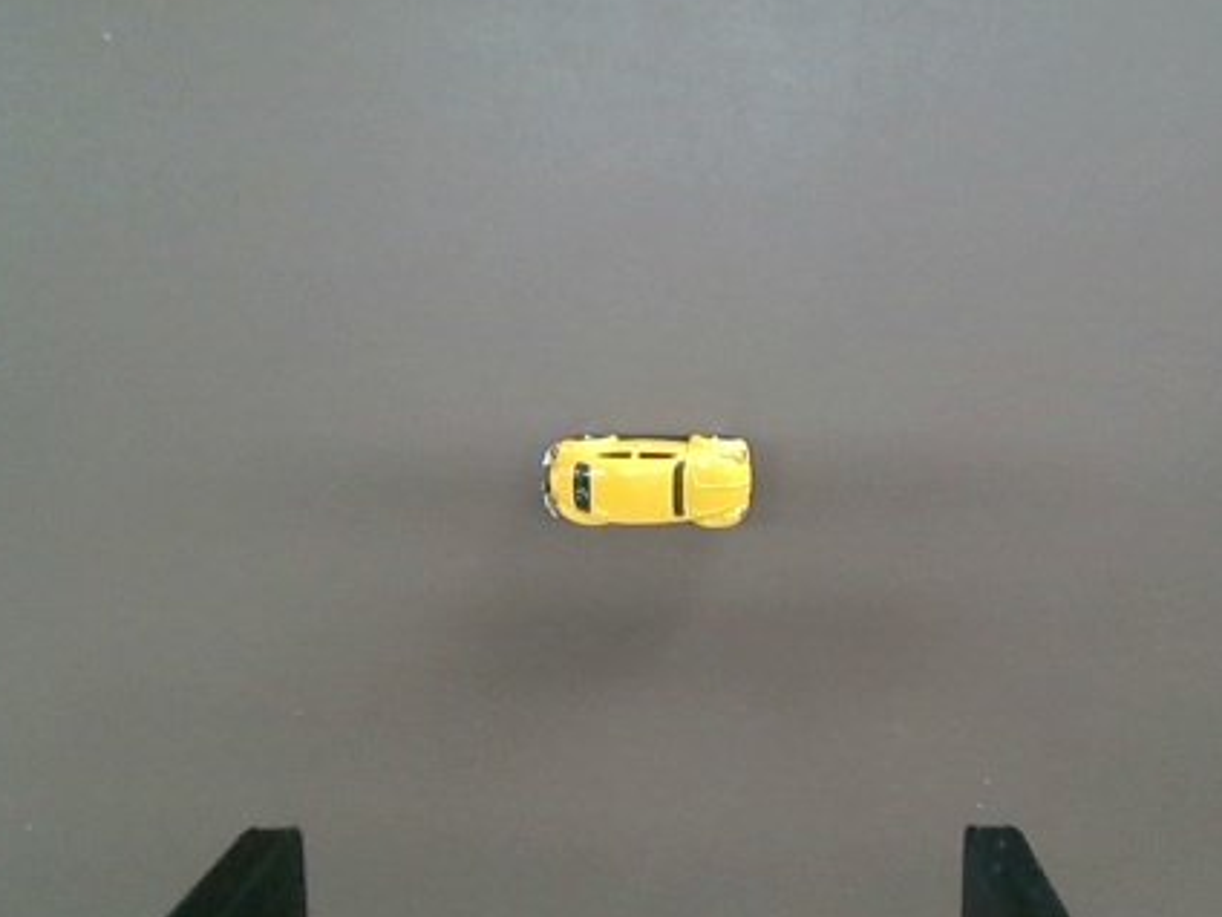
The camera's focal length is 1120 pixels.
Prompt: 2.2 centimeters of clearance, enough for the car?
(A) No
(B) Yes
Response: (A)

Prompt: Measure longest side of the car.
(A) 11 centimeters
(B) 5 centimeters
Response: (A)

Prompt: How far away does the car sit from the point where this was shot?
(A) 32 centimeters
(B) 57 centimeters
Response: (B)

